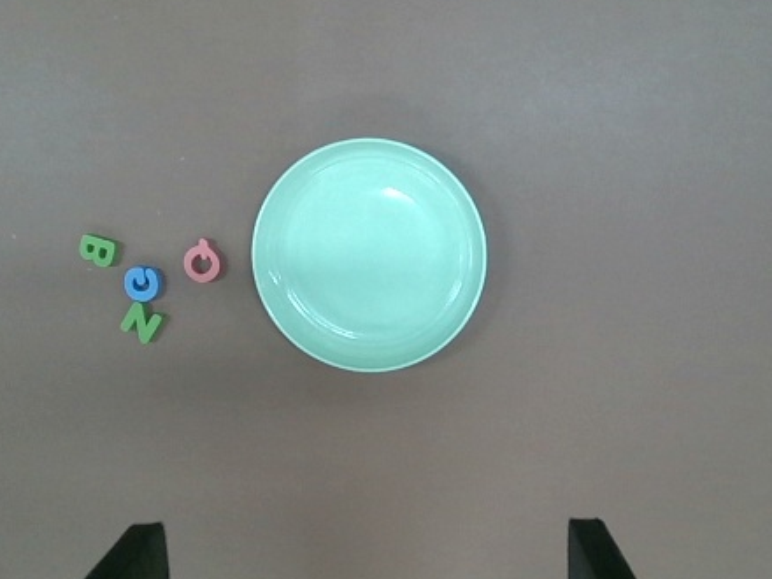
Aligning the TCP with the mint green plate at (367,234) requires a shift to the left.
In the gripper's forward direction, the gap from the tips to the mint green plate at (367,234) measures 44 centimeters.
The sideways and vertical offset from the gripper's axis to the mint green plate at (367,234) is 2 centimeters left and 5 centimeters up.
